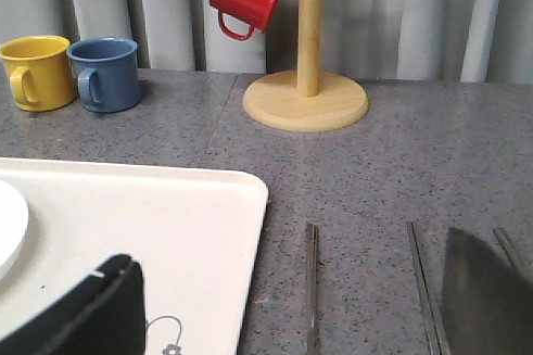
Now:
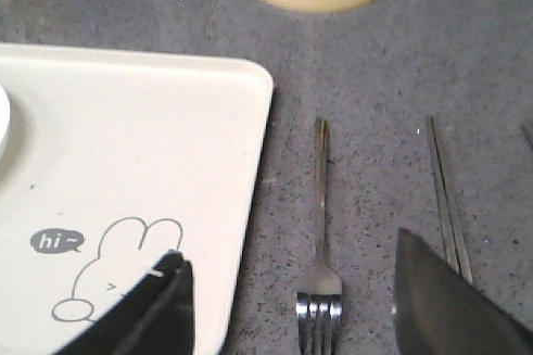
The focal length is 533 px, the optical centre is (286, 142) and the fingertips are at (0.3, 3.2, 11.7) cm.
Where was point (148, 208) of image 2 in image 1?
[149, 307]
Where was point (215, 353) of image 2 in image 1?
out of view
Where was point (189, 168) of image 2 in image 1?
[189, 269]
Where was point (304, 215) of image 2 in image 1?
[296, 312]
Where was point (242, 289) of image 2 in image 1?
out of view
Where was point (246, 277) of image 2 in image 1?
out of view
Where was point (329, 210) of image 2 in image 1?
[320, 307]
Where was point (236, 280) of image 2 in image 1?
out of view
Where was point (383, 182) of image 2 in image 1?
[370, 282]
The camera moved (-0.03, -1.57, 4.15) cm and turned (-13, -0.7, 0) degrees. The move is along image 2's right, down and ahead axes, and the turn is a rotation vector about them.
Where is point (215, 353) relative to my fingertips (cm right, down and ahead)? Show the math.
Same point in image 1: out of view, so can't triangulate
Depth by eye ~ 25.9 cm
Right of the camera ~ -3.4 cm
Down from the camera ~ 10.1 cm
Offset = (right, down, depth) - fingertips = (-3.4, 10.1, 25.9) - (0.3, 3.2, 11.7) = (-3.7, 6.9, 14.2) cm
Between the fingers? no
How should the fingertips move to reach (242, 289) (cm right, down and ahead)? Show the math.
Same point in image 1: out of view, so can't triangulate
Depth by eye ~ 29.9 cm
Right of the camera = (x - centre x) * depth / focal length = (242 - 286) * 29.9 / 533 = -2.5 cm
Down from the camera = (y - centre y) * depth / focal length = (289 - 142) * 29.9 / 533 = 8.2 cm
Offset = (right, down, depth) - fingertips = (-2.5, 8.2, 29.9) - (0.3, 3.2, 11.7) = (-2.8, 5.0, 18.2) cm
Between the fingers? no
